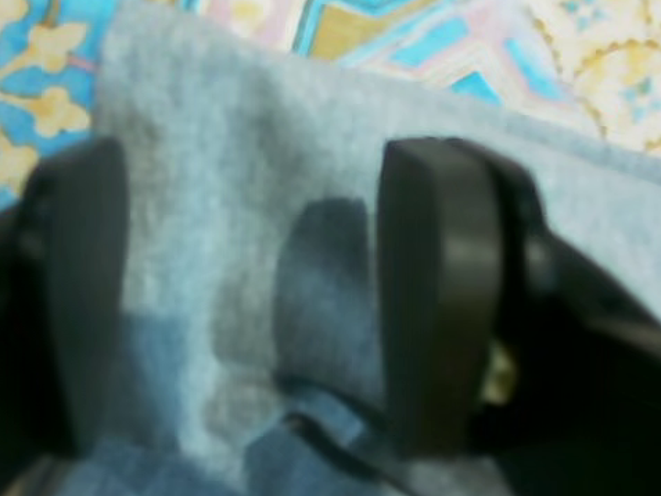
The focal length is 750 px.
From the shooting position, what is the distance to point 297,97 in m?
0.171

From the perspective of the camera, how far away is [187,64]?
0.559 ft

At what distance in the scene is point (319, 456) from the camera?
0.592ft

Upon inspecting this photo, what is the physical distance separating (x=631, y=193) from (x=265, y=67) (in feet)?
0.327

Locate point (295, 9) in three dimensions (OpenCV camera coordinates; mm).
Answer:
(-9, -62, 195)

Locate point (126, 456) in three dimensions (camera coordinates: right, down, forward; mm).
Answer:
(-48, 48, 173)

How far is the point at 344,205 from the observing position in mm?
172

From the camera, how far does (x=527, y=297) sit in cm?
8.6

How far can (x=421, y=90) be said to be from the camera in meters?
0.186

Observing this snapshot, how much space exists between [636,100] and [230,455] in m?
0.138

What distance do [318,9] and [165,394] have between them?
105mm

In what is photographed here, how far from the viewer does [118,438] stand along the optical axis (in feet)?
0.568

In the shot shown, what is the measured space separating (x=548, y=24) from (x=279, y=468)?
5.23 inches

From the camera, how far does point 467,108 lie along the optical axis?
0.189m

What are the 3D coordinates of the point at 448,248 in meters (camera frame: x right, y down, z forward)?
(0.013, 0.000, 0.086)

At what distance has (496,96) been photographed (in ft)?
0.653
